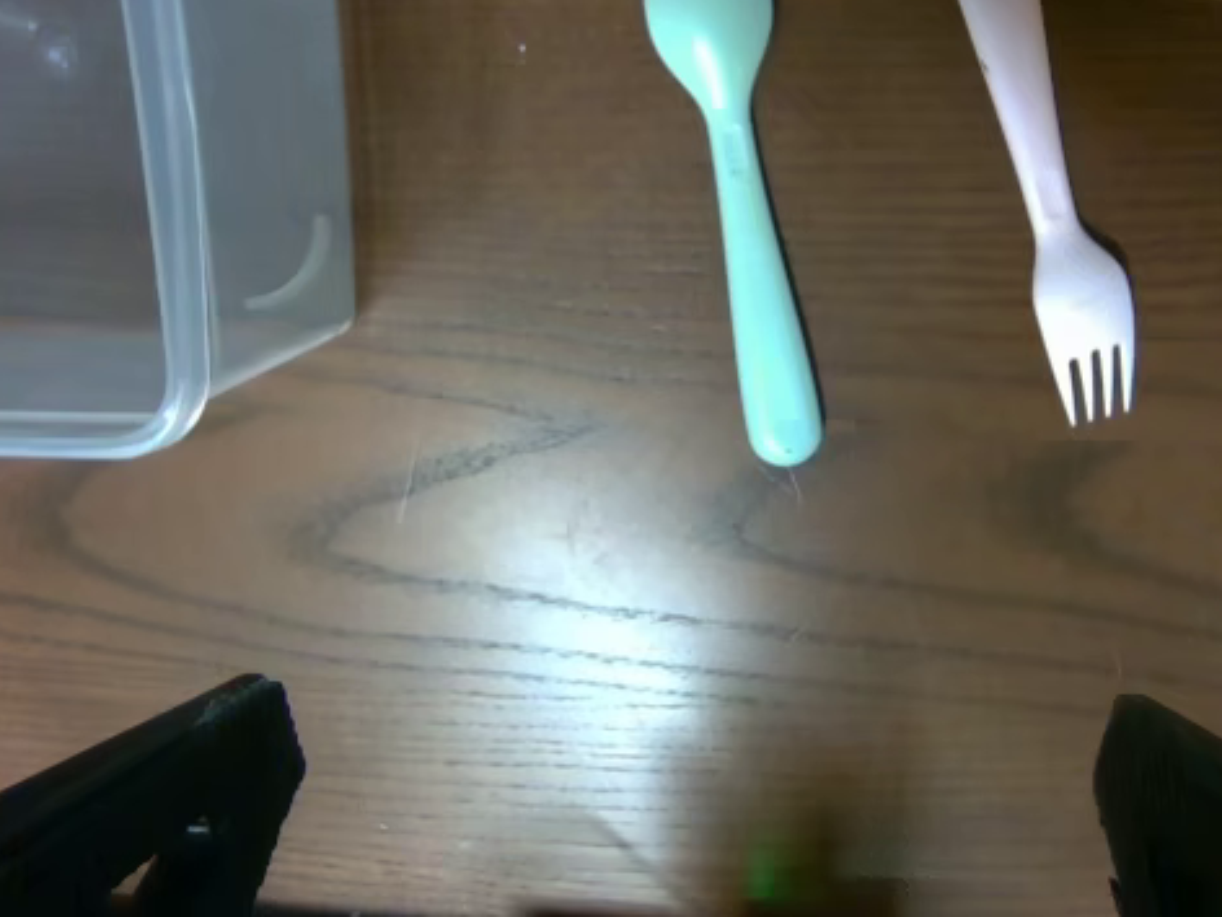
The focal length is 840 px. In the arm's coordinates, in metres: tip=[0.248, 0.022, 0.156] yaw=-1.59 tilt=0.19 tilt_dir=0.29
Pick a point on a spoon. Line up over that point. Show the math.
Spoon: pixel (780, 415)
Spot straight below the gripper: (719, 427)
Error right in the image ≈ 0.019 m
Error up in the image ≈ 0.005 m
Image right, in the arm's axes = (cos(yaw), sin(yaw)) = (cos(-1.59), sin(-1.59)) = (-0.019, -1.000)
Image up, in the arm's axes = (-sin(yaw), cos(yaw)) = (1.000, -0.019)
Move = error right × image right + error up × image up = 0.019 × (-0.019, -1.000) + 0.005 × (1.000, -0.019) = (0.005, -0.019) m
Goal = tip + move = (0.248, 0.022) + (0.005, -0.019) = (0.253, 0.003) m
Distance to move = √(0.005² + (-0.019)²) = 0.01965 m
Lined up to begin with (within 0.02 m)? 0.01965 < 0.02, so yes
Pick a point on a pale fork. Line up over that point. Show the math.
Pale fork: pixel (1086, 296)
Spot straight below the gripper: (719, 427)
Error right in the image ≈ 0.101 m
Error up in the image ≈ 0.042 m
Image right, in the arm's axes = (cos(yaw), sin(yaw)) = (cos(-1.59), sin(-1.59)) = (-0.019, -1.000)
Image up, in the arm's axes = (-sin(yaw), cos(yaw)) = (1.000, -0.019)
Move = error right × image right + error up × image up = 0.101 × (-0.019, -1.000) + 0.042 × (1.000, -0.019) = (0.040, -0.102) m
Goal = tip + move = (0.248, 0.022) + (0.040, -0.102) = (0.288, -0.080) m
Distance to move = √(0.040² + (-0.102)²) = 0.110 m
Lined up to begin with (within 0.02 m)? 0.110 ≥ 0.02, so no
